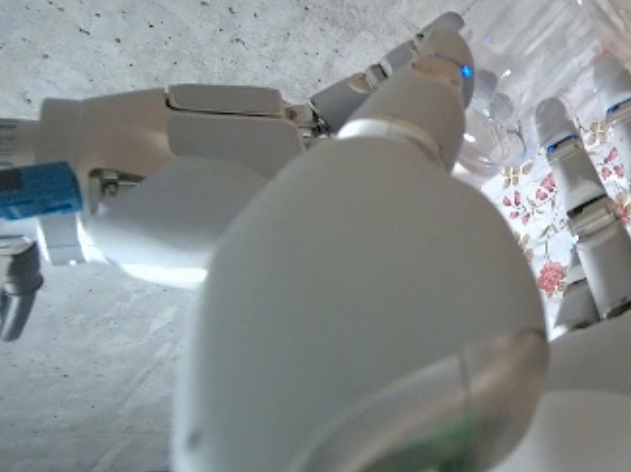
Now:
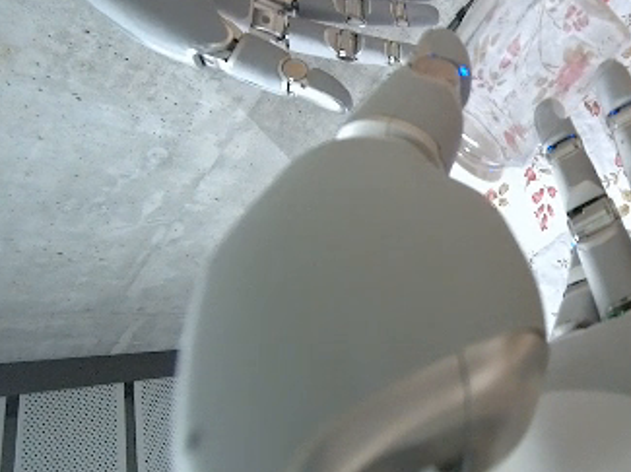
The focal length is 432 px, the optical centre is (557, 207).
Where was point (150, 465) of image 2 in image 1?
out of view
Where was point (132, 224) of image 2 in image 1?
[138, 339]
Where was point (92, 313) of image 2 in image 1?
[77, 432]
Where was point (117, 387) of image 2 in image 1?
out of view
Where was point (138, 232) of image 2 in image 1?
[142, 347]
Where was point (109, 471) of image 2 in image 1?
out of view
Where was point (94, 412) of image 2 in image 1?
out of view
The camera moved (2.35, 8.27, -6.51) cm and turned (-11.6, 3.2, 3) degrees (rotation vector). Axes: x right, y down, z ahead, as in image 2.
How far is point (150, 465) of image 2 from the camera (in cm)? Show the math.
Match in image 1: out of view, so can't triangulate
Estimated depth ≈ 108.4 cm
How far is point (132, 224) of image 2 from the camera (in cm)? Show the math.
Match in image 1: (138, 339)
Lens distortion: small, but non-square pixels can throw off triangulation
Estimated depth ≈ 93.2 cm
